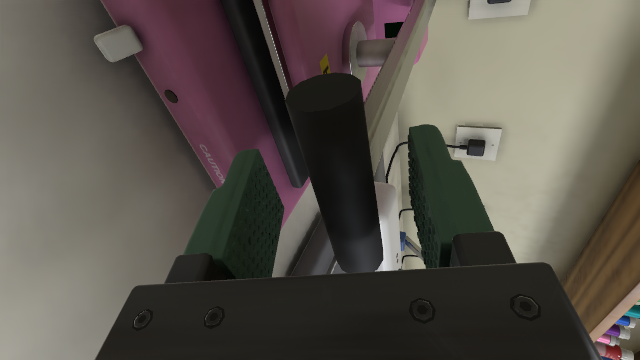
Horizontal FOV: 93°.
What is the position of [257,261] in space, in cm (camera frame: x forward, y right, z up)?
(11.0, -2.3, -3.0)

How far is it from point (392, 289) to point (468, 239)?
0.024 meters

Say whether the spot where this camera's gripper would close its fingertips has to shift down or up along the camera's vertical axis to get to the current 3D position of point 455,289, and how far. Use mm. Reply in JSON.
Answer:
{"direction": "down", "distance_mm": 24}

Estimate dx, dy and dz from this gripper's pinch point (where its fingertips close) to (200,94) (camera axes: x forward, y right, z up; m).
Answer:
(0.024, -0.069, 0.040)

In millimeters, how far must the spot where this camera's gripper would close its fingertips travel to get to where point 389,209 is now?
262

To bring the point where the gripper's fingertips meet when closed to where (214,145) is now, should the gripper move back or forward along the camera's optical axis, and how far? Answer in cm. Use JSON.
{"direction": "forward", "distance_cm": 4.4}

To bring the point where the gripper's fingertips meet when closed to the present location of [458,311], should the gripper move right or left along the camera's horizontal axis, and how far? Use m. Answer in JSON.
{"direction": "right", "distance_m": 0.018}

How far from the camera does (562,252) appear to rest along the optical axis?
788 mm

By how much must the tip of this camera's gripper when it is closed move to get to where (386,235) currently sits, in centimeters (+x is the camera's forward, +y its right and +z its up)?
(25.6, 7.6, -7.3)

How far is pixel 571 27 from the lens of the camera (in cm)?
47.2

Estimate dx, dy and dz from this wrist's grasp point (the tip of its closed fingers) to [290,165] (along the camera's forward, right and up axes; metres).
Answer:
(0.093, -0.030, 0.008)

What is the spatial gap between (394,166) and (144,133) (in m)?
0.638

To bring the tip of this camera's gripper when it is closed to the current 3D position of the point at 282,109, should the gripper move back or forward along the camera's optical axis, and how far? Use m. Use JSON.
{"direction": "forward", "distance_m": 0.070}

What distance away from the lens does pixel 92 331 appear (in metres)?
0.161

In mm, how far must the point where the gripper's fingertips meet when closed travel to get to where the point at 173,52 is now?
94

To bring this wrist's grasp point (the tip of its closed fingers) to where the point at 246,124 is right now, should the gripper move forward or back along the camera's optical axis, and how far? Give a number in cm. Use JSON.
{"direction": "forward", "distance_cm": 5.6}

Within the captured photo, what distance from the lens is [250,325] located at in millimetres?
63

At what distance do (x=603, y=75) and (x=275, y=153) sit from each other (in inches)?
23.09

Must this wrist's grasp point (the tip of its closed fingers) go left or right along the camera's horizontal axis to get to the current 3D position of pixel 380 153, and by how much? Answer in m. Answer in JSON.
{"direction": "right", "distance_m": 0.021}

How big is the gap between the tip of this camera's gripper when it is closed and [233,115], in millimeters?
81
